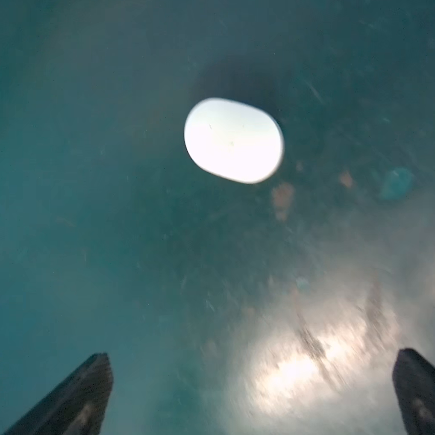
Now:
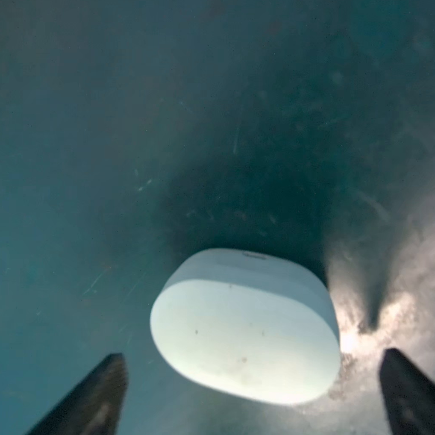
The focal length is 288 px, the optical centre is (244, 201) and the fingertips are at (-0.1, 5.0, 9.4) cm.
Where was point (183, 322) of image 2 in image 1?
[204, 120]
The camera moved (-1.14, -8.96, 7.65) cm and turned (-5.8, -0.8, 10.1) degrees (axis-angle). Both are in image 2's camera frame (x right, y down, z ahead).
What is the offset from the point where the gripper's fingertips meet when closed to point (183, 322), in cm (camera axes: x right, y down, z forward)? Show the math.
Match in image 1: (204, 120)
Lens distortion: small, but non-square pixels can throw off triangulation
Depth ≈ 8.6 cm
Right of the camera ≈ -1.8 cm
Down from the camera ≈ 3.4 cm
Offset = (right, down, depth) - fingertips = (-1.8, 3.4, 8.6) - (-0.1, 5.0, 9.4) = (-1.7, -1.6, -0.8) cm
Between the fingers? no
